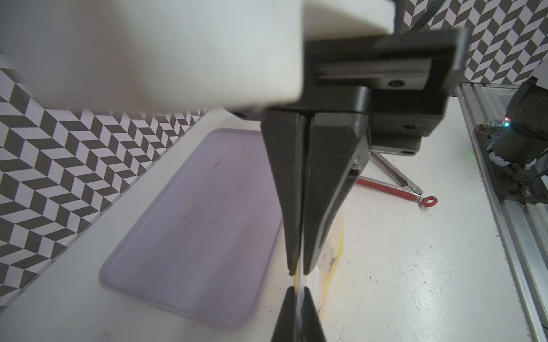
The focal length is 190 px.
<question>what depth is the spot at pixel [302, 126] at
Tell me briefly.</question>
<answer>It's 88 mm away.</answer>
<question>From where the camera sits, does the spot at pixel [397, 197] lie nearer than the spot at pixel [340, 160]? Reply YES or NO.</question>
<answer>NO</answer>
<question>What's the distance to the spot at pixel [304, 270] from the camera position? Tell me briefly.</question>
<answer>The camera is 104 mm from the spot at pixel [304, 270].</answer>
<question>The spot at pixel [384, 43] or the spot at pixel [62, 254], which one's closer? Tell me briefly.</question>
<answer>Closer: the spot at pixel [384, 43]</answer>
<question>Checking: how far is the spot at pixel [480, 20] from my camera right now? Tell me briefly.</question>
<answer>Roughly 463 mm.</answer>
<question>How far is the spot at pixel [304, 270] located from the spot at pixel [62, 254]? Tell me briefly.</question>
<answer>About 489 mm, straight-line.</answer>
